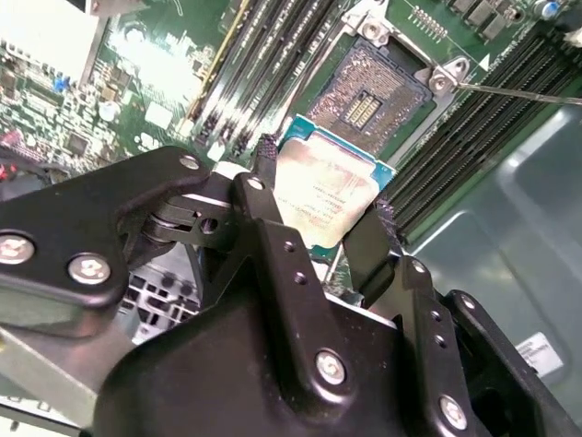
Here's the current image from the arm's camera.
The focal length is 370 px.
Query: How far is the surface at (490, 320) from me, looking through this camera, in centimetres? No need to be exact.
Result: ~11 centimetres
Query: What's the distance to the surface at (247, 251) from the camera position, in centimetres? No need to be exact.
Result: ~9 centimetres
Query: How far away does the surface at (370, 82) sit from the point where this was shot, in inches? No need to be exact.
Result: ~8 inches
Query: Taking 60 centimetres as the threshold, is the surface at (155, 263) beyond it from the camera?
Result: No
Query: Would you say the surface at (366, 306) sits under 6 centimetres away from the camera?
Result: No
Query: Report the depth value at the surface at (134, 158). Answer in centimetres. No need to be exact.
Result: ~9 centimetres
